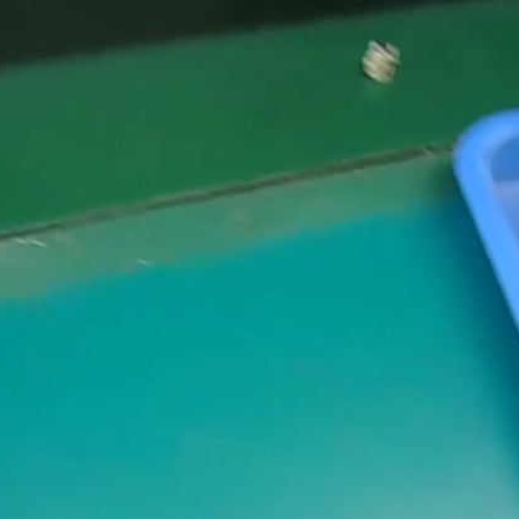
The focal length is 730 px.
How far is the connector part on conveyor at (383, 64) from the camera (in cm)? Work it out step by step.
Opposite edges: (389, 43), (373, 80)
Actual span ≈ 2.7 cm
Apparent span = sqrt((389 - 373)^2 + (80 - 43)^2) = 40 px
Distance from the camera = focal length * actual span / apparent span = 730 * 2.7 / 40 = 49.3 cm
